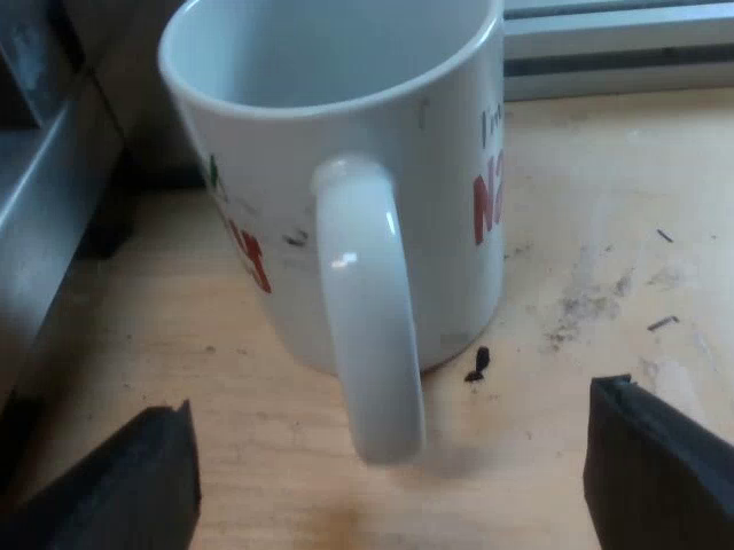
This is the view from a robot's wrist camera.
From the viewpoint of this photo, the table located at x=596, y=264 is 23 centimetres away.
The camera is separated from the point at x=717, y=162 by 26 centimetres.
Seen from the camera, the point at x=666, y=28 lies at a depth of 27 centimetres.
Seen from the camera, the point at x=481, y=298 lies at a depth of 21 centimetres.
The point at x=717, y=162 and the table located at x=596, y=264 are 7 centimetres apart.
